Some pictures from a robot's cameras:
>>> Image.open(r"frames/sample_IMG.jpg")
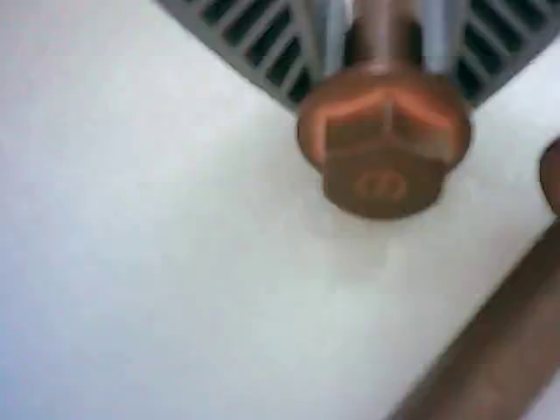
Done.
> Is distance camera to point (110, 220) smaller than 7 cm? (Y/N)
N
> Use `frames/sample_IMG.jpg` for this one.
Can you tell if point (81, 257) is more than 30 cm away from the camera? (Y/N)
N
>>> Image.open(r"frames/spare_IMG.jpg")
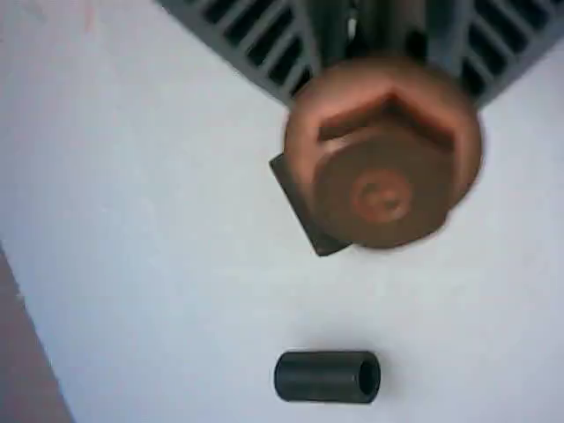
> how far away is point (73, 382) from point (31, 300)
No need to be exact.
5 cm
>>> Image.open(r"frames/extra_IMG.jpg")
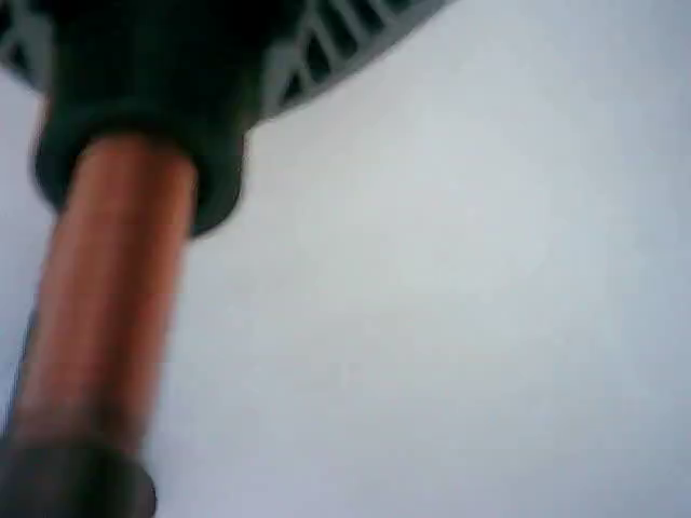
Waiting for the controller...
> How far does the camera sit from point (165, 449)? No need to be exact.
17 cm
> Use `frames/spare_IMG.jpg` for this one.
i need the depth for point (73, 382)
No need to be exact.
19 cm
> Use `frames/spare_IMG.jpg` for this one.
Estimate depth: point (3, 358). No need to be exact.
18 cm
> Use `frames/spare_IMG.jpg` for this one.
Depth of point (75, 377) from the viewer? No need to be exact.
19 cm
